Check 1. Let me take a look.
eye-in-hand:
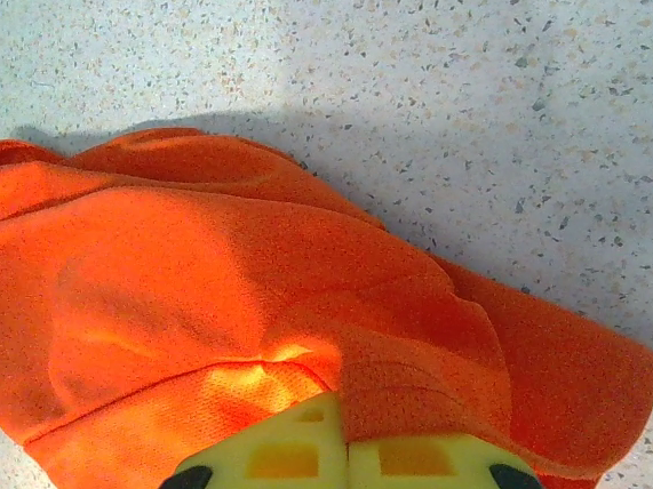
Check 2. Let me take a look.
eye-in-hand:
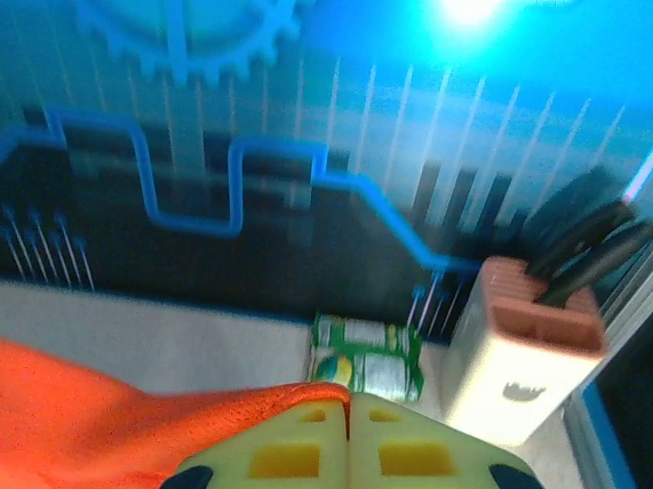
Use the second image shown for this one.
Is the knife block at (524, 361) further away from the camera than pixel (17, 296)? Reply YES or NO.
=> NO
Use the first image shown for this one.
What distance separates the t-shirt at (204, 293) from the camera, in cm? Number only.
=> 16.4
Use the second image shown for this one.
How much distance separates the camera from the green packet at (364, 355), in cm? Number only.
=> 62.6
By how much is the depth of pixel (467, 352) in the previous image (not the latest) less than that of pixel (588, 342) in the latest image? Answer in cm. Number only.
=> 33.1
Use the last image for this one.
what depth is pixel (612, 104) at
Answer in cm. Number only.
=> 45.0
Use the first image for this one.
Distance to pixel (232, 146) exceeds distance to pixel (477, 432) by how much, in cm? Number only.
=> 13.6
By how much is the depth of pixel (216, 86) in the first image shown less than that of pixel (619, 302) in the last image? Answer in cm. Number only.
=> 34.5
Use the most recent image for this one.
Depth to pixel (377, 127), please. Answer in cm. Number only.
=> 50.1
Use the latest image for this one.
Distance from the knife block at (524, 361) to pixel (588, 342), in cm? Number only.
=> 7.4
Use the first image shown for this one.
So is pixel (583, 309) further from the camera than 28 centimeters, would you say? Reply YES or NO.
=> NO
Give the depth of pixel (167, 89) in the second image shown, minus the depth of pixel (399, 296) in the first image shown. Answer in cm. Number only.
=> 36.2
